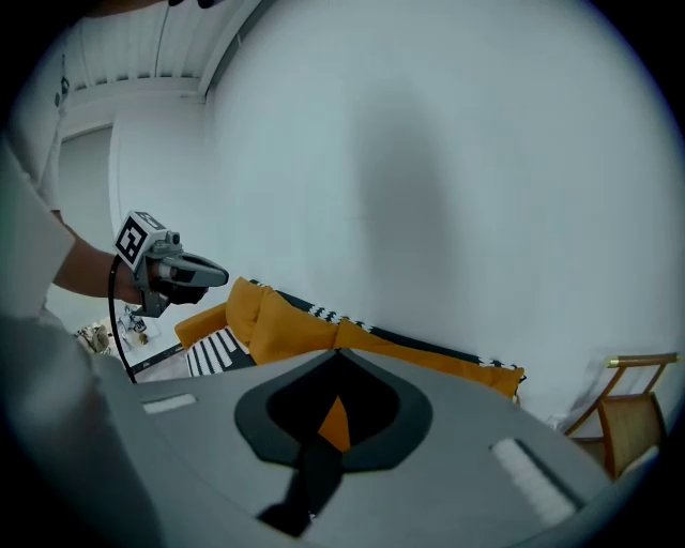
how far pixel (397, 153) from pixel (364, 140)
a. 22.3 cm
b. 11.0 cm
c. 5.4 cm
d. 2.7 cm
b. 11.0 cm
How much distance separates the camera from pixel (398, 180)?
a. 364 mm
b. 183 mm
a. 364 mm
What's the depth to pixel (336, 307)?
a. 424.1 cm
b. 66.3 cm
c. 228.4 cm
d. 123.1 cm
b. 66.3 cm
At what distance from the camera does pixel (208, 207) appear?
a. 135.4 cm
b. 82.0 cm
a. 135.4 cm
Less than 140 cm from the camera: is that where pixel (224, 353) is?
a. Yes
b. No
a. Yes
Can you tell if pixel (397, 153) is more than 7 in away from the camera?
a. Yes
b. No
a. Yes
